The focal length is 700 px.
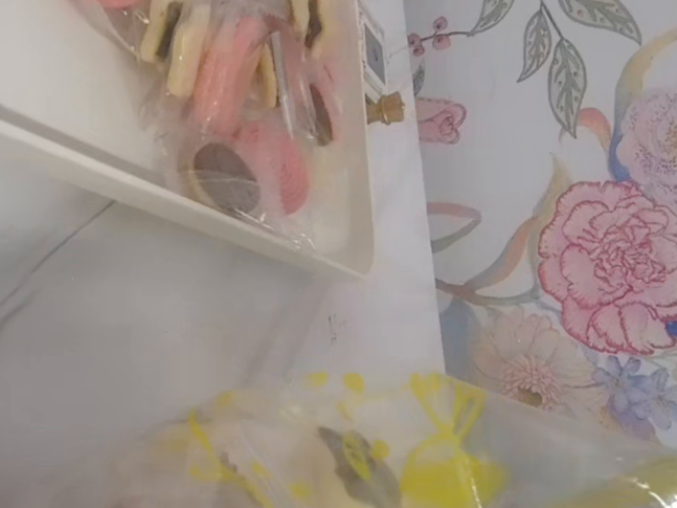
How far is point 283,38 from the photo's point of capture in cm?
31.2

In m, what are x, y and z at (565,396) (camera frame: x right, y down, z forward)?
(0.213, 0.132, 0.724)

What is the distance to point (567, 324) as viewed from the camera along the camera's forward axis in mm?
729

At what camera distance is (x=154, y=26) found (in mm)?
236

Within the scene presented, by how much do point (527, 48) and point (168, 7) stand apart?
588mm

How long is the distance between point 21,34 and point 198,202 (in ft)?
0.284

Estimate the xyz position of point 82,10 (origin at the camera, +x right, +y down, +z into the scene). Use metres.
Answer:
(-0.084, -0.073, 0.222)

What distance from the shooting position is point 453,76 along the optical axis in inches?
30.93

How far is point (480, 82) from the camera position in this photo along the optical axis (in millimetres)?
776

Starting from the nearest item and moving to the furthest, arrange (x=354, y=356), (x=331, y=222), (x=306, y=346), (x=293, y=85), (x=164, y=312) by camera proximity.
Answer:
(x=164, y=312), (x=293, y=85), (x=306, y=346), (x=331, y=222), (x=354, y=356)

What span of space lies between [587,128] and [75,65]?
2.004 ft

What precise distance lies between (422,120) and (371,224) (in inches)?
14.95

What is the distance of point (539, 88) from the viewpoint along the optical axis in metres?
0.757

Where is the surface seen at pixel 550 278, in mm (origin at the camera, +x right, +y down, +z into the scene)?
(201, 25, 738)

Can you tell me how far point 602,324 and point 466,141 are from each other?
0.216 meters

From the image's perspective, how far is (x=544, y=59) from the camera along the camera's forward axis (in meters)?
0.757

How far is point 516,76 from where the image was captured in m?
0.764

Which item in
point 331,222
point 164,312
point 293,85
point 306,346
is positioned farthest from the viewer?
point 331,222

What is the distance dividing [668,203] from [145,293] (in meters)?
0.592

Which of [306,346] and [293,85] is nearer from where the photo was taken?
[293,85]

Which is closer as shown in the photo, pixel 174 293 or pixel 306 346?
pixel 174 293

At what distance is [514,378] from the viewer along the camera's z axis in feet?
2.430
